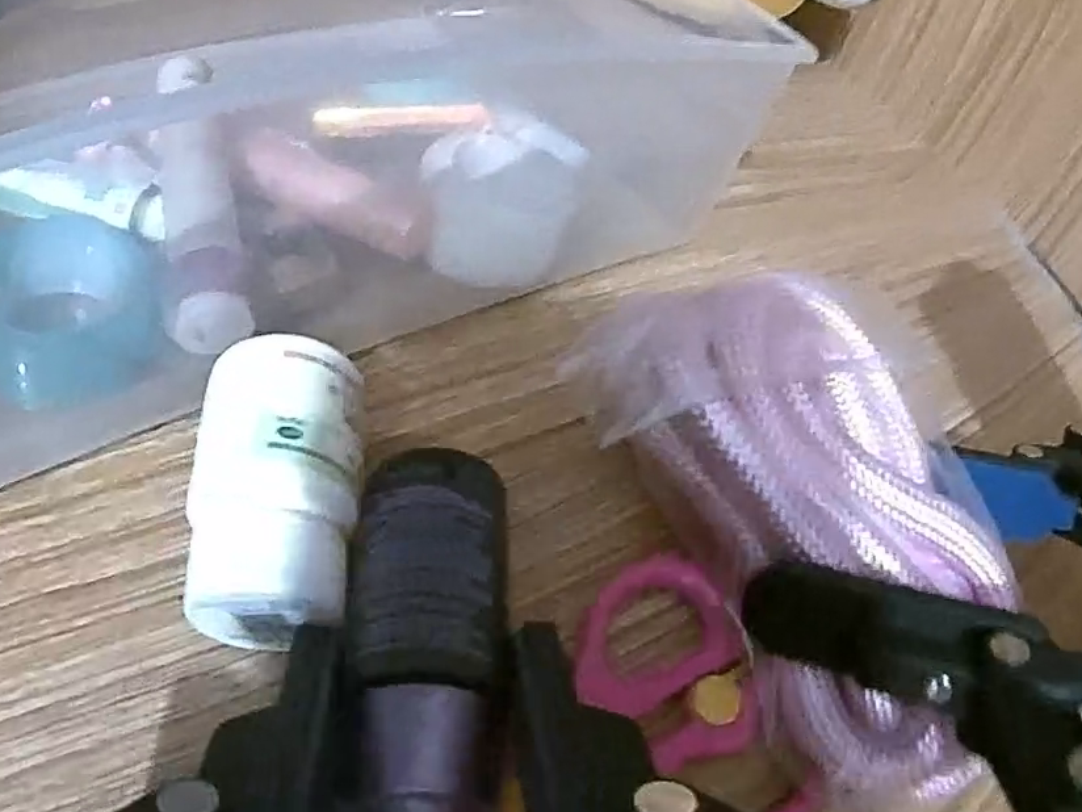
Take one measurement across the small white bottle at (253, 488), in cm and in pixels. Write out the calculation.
Real size ≈ 2.7 cm
Edges: (191, 480), (356, 503)
Apparent size = √((356 − 191)² + (503 − 480)²) = 167 px
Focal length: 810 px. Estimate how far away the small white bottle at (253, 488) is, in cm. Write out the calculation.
Depth = focal length × real size ÷ apparent size = 810 × 2.7 ÷ 167 = 13.1 cm
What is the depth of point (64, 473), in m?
0.146
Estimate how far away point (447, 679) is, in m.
0.108
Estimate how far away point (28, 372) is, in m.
0.120
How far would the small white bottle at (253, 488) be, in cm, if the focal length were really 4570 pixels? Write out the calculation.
Depth = focal length × real size ÷ apparent size = 4570 × 2.7 ÷ 167 = 73.9 cm
